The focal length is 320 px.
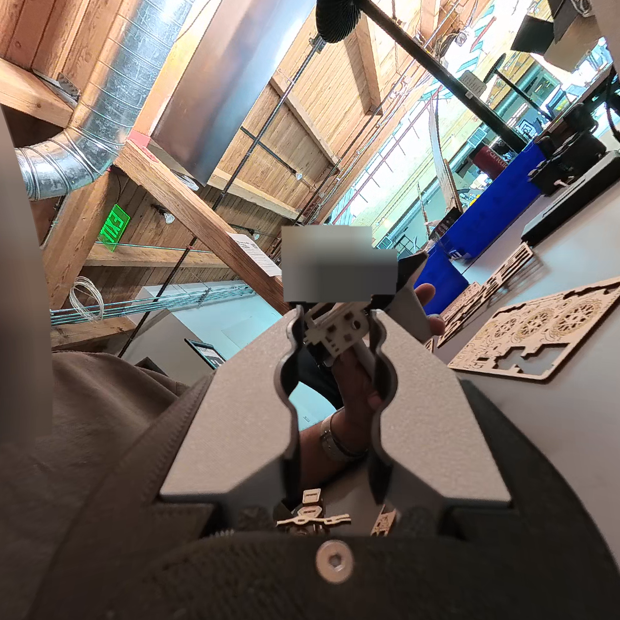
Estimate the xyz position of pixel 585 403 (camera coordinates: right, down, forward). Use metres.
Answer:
(0.135, 0.046, 0.141)

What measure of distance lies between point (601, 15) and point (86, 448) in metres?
0.46

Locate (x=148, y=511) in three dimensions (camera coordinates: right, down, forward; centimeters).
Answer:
(-3.0, 3.8, 6.0)

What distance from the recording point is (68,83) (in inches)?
96.26

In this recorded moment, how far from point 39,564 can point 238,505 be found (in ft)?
0.80

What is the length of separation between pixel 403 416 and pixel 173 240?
4.95 metres

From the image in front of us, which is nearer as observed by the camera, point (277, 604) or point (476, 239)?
point (277, 604)

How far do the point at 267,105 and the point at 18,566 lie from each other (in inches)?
187.34

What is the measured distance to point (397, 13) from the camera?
15.937 ft

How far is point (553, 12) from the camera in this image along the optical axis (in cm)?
27.4

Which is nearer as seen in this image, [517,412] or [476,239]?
[517,412]

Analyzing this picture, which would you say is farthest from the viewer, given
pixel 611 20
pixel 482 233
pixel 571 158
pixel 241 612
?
pixel 482 233

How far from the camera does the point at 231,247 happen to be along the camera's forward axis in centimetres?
228.0

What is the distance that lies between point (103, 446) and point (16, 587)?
0.349 feet

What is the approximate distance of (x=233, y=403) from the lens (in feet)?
0.28

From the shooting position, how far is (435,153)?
4.245 ft

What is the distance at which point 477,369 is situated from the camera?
0.27m

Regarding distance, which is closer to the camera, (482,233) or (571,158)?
(571,158)

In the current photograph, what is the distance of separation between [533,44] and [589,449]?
302.4 centimetres

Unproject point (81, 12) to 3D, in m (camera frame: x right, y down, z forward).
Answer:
(-1.376, -1.800, 2.315)

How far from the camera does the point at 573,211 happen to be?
0.40 m

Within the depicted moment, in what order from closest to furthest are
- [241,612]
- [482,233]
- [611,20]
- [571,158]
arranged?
[241,612]
[611,20]
[571,158]
[482,233]

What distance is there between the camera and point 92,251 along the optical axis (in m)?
3.39
